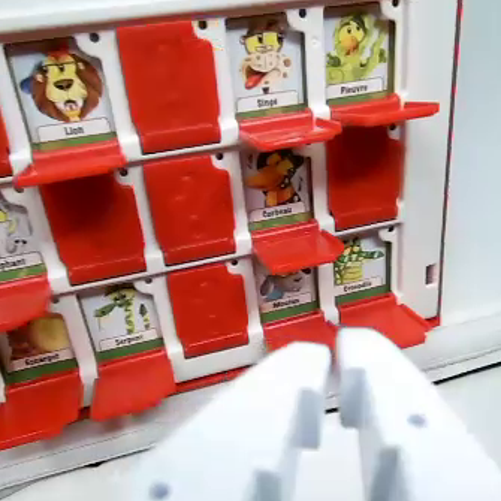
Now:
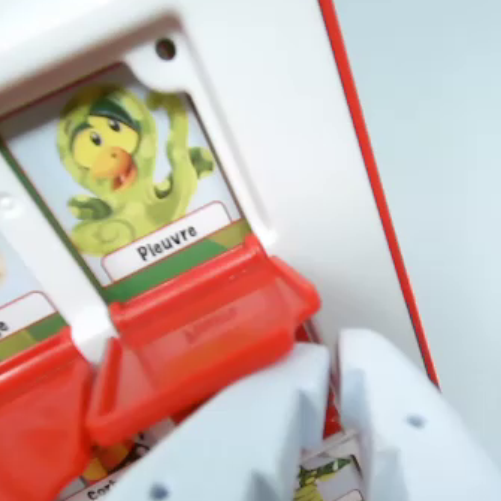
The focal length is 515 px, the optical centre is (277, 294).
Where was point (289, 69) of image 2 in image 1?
[437, 25]
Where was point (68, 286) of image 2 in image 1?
[318, 89]
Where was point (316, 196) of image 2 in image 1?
[428, 85]
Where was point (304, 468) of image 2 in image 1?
[362, 248]
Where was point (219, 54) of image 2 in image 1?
[415, 10]
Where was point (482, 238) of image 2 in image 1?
[482, 155]
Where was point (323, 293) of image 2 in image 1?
[414, 136]
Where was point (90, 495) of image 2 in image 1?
[265, 213]
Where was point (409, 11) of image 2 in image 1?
[480, 27]
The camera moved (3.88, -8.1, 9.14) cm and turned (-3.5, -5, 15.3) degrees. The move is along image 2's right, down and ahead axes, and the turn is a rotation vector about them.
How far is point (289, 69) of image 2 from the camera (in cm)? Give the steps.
Match in image 1: (437, 25)
Lens distortion: small
Corrected for the turn = (437, 25) rotated by (3.5, 5, -15.3) degrees = (407, -65)
Parallax in y = -65 − 69 = -134 px
Pixels from centre = -65 − 294 = -359 px
Depth = (focal length × move down − pixels from centre × move ahead) ÷ parallax = (515 × (-8.1) − (-359) × 9.14) ÷ (-134) = (-4171.5 − (-3281.26)) ÷ (-134) = -890.24 ÷ (-134) = 6.6 cm
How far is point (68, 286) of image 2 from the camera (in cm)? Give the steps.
Match in image 1: (318, 89)
Lens distortion: small
Corrected for the turn = (318, 89) rotated by (3.5, 5, -15.3) degrees = (303, 41)
Parallax in y = 41 − 286 = -245 px
Pixels from centre = 41 − 294 = -253 px
Depth = (focal length × move down − pixels from centre × move ahead) ÷ parallax = (515 × (-8.1) − (-253) × 9.14) ÷ (-245) = (-4171.5 − (-2312.42)) ÷ (-245) = -1859.08 ÷ (-245) = 7.6 cm
